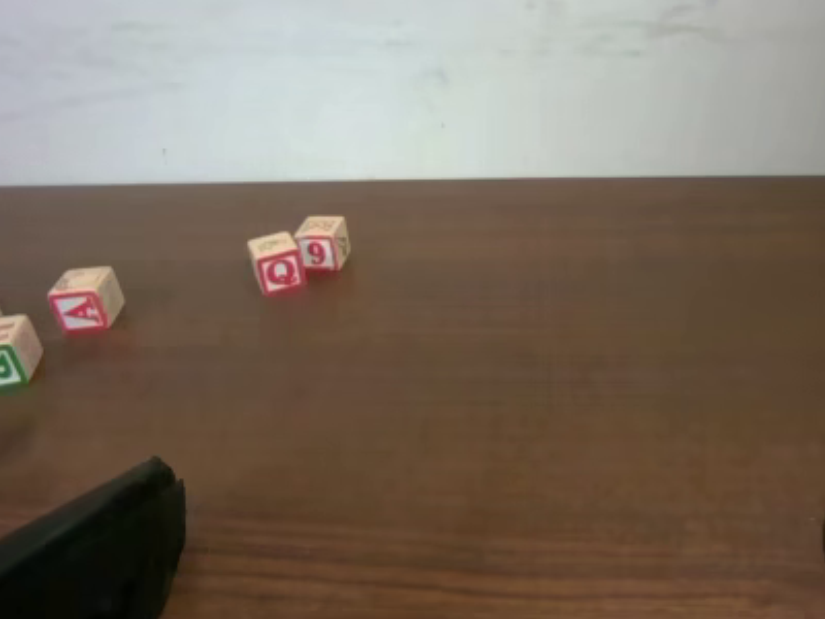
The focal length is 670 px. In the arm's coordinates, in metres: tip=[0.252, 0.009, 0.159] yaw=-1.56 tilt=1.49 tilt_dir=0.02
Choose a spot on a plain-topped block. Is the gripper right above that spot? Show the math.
Plain-topped block: at (87, 300)
Going straight down, the gripper lands: below the picture
Offset right in the picture ≈ -0.271 m
Offset up in the picture ≈ 0.286 m
Picture right, in the arm's axes = (cos(yaw), sin(yaw)) = (cos(-1.56), sin(-1.56)) = (0.011, -1.000)
Picture up, in the arm's axes = (-sin(yaw), cos(yaw)) = (1.000, 0.011)
Move = offset right * picture right + offset up * picture up = -0.271 * (0.011, -1.000) + 0.286 * (1.000, 0.011) = (0.283, 0.274) m
New position = tip + move = (0.252, 0.009) + (0.283, 0.274) = (0.535, 0.283) m
Distance to move = sqrt(0.283^2 + 0.274^2) = 0.394 m
Lined up (within 0.02 m)? 0.394 >= 0.02, so no
